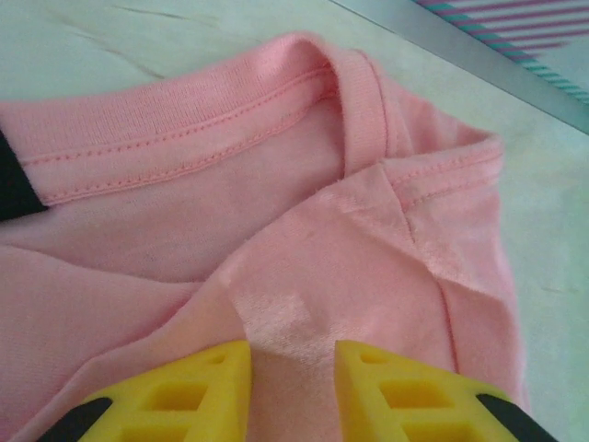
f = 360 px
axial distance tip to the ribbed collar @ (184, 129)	2.0 centimetres.
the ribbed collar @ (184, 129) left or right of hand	Left.
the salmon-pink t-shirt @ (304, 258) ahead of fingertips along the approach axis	1.6 centimetres.
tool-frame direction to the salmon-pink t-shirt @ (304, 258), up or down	Up.
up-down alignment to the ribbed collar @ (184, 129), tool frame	Up by 5.4 centimetres.
